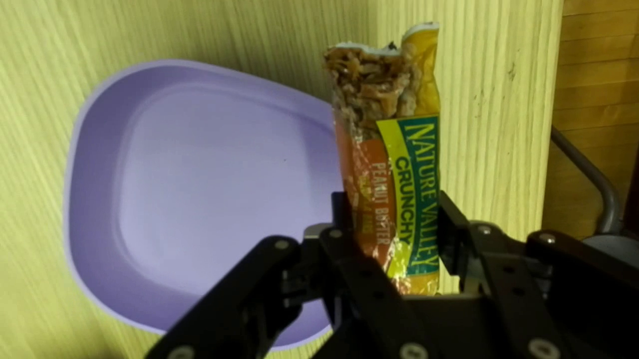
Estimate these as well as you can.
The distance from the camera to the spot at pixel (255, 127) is 226 millimeters.
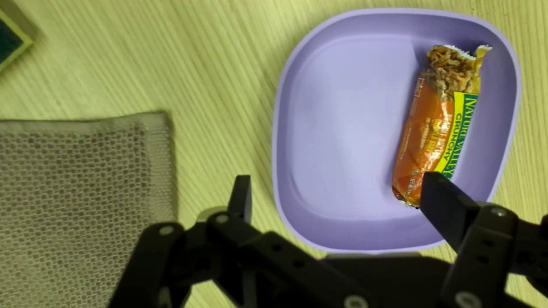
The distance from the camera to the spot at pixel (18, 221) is 242 millimeters.
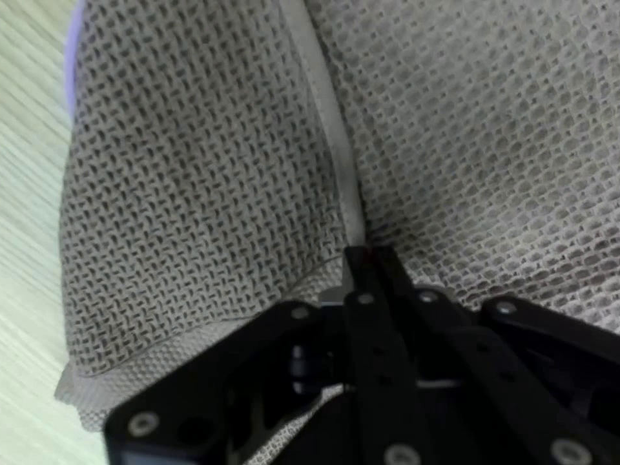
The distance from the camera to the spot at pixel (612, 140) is 163 millimeters.
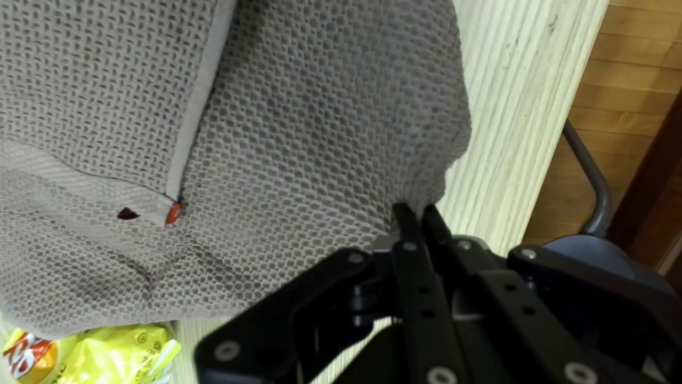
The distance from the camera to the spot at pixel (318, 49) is 172 millimeters.
